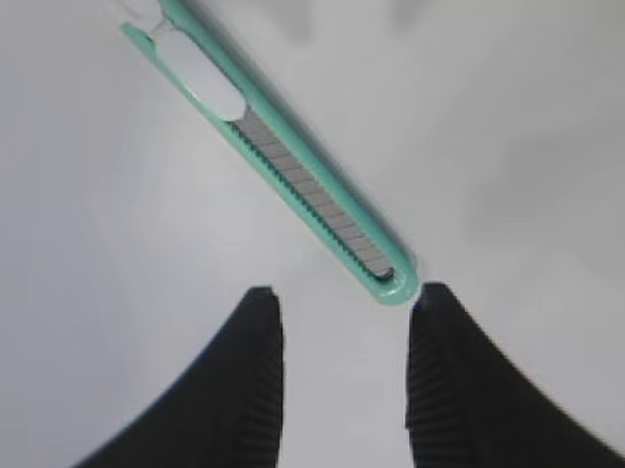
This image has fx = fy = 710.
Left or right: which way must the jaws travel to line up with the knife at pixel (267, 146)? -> It's left for the knife at pixel (267, 146).
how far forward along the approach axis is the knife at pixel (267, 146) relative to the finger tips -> 8.0 cm forward.
